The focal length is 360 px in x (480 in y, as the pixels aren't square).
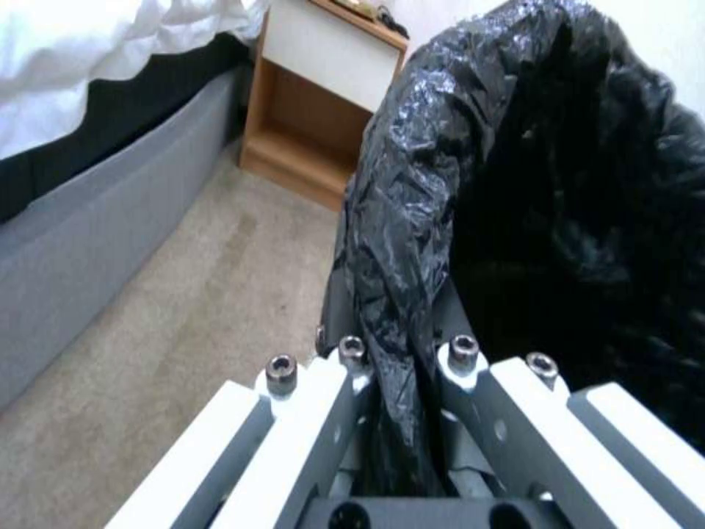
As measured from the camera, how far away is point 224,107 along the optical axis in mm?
1004

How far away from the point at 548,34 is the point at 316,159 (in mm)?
1122

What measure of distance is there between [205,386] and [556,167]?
0.57 metres

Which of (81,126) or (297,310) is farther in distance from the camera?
(297,310)

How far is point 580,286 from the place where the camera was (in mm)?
199

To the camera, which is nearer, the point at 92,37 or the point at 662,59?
the point at 92,37

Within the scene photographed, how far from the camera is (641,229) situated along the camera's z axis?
183mm

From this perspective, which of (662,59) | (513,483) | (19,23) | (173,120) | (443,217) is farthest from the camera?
(662,59)

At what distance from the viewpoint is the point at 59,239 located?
0.47 meters

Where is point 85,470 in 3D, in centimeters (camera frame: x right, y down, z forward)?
(-34.5, 20.0, 45.8)

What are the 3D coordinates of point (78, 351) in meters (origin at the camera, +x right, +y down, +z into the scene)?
(-0.429, 0.103, 0.555)

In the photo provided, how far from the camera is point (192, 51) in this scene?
2.493 feet

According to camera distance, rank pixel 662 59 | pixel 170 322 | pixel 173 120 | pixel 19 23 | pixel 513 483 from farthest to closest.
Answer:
1. pixel 662 59
2. pixel 173 120
3. pixel 170 322
4. pixel 19 23
5. pixel 513 483

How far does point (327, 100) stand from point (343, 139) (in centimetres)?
12.1

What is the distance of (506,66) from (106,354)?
25.53 inches

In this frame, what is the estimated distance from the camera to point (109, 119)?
1.768 ft

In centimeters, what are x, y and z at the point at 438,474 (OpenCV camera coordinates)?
(2.3, 4.3, 9.7)

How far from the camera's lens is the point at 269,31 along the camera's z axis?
0.97 meters

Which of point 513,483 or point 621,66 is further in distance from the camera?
point 621,66

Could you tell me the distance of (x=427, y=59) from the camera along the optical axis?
0.14 metres

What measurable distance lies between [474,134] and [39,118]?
1.312 ft

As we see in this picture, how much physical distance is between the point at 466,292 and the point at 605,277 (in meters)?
0.07

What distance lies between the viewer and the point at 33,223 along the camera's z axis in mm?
436
